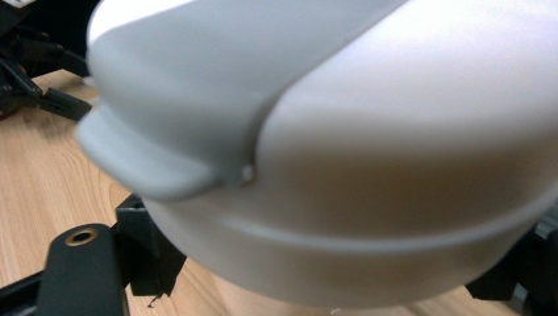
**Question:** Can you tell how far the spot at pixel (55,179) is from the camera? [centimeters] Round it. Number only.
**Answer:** 25

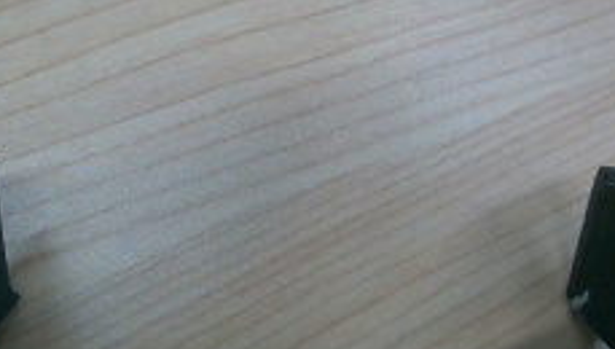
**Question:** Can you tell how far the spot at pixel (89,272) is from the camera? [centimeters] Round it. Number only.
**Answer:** 12

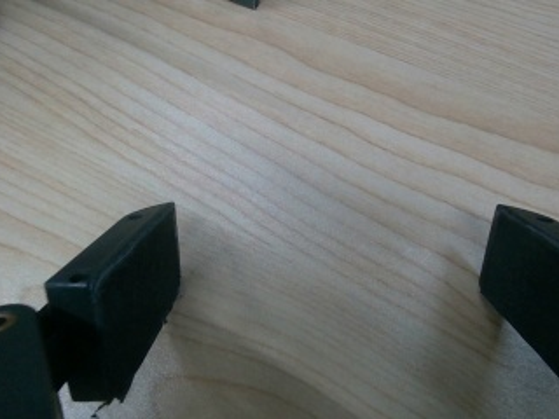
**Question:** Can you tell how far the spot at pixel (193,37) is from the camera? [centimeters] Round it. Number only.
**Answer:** 15

